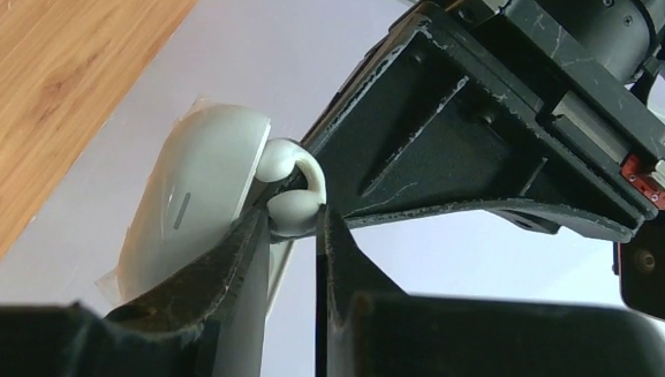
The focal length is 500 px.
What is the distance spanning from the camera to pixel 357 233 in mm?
706

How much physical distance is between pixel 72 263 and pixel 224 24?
1.373 feet

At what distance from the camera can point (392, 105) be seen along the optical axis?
0.157 meters

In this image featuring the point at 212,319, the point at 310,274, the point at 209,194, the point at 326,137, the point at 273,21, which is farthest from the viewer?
the point at 273,21

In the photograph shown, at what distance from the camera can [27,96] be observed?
47.7cm

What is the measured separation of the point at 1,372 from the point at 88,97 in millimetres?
643

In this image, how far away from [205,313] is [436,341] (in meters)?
0.049

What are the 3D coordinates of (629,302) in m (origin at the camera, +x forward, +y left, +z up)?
(0.198, -0.114, -0.044)

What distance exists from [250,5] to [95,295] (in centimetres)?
49.8

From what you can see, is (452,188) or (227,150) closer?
(227,150)

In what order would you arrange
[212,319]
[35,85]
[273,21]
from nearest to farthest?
[212,319] → [35,85] → [273,21]

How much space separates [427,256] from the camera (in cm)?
72.2

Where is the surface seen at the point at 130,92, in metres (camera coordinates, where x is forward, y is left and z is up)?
(0.698, 0.294, 0.139)

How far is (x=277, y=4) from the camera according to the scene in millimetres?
801

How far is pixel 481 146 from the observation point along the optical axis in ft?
0.538

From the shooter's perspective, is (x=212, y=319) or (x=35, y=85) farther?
(x=35, y=85)

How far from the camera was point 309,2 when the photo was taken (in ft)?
2.678

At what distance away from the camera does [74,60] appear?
1.722 ft

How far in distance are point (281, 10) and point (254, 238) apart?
2.455 feet

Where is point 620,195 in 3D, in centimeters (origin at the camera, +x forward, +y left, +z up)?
(16.2, -9.1, -0.2)

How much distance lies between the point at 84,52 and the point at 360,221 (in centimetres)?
50.3

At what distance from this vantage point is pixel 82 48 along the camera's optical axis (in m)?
0.525

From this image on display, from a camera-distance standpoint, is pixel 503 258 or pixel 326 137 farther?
pixel 503 258
